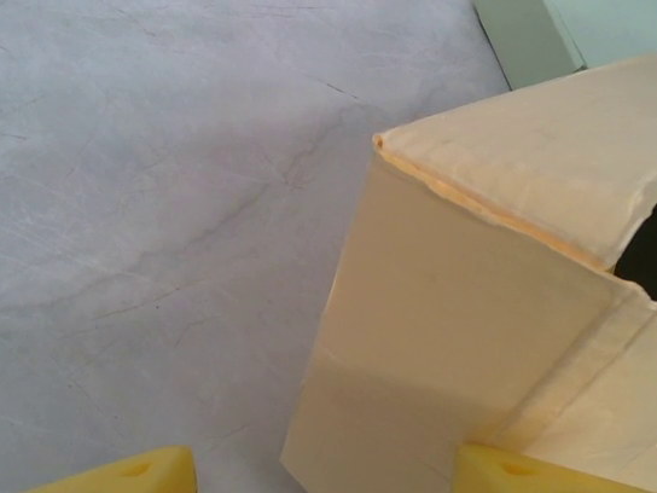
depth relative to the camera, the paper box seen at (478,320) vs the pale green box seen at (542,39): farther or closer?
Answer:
closer
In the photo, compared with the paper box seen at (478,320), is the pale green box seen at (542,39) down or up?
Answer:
up
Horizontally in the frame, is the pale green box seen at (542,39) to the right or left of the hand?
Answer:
right
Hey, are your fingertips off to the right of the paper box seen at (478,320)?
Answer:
No
